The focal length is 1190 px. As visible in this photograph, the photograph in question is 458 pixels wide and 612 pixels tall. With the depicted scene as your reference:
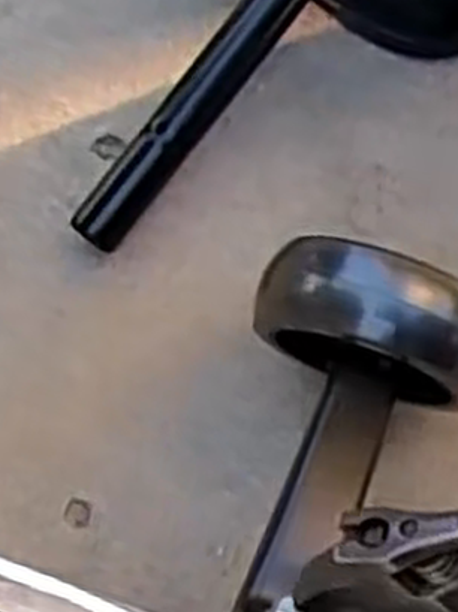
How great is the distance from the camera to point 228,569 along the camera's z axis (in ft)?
1.730

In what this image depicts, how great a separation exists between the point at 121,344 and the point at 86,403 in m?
0.031

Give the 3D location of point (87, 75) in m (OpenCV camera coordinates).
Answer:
(-0.068, -0.113, 0.589)

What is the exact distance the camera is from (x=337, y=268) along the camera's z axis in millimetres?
465

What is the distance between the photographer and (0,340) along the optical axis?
56.5 centimetres

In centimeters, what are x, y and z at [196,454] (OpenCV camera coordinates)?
(-1.4, 6.7, 54.0)

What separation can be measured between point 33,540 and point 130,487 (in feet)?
0.158

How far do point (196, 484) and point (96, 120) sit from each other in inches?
7.16

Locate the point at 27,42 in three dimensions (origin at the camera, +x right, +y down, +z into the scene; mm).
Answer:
(-99, -130, 598)

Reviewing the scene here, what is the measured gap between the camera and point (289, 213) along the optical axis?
560mm

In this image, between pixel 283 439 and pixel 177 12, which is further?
pixel 177 12

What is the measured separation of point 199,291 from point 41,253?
7.9cm

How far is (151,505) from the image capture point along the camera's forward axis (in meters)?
0.537

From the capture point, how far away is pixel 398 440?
531mm

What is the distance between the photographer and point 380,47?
22.72 inches

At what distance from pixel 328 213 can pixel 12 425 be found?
17.5 centimetres

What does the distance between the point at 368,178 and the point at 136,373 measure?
0.142m

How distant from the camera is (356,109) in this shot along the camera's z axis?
57.0 centimetres

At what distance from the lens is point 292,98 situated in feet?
1.884

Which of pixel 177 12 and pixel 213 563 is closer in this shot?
pixel 213 563
